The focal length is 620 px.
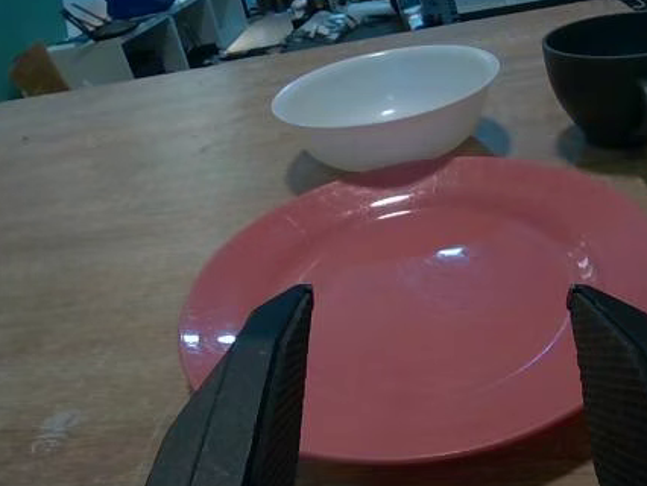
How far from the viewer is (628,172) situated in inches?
13.19

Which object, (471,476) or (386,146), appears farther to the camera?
(386,146)

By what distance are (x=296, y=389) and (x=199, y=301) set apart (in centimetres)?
21.2

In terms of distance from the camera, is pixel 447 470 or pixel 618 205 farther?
pixel 618 205

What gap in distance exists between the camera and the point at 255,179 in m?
0.448

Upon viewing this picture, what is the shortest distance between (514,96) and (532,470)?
1.130 ft

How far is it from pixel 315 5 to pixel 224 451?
190.3 cm

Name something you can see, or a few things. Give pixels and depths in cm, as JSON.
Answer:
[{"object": "red plate", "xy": [433, 301], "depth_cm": 27.5}]

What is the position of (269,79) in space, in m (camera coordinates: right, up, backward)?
(-0.057, 0.176, -0.667)

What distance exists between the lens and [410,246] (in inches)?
12.45

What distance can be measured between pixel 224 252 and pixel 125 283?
7.4cm

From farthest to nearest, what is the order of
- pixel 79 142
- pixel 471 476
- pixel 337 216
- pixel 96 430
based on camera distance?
pixel 79 142 → pixel 337 216 → pixel 96 430 → pixel 471 476

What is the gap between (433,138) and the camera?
35.8cm

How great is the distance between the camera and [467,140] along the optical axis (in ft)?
1.375

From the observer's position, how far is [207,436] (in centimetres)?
7.2

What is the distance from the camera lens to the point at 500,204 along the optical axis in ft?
1.052

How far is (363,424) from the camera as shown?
21.6cm

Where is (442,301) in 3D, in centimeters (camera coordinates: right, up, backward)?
(5.4, -2.6, -27.3)
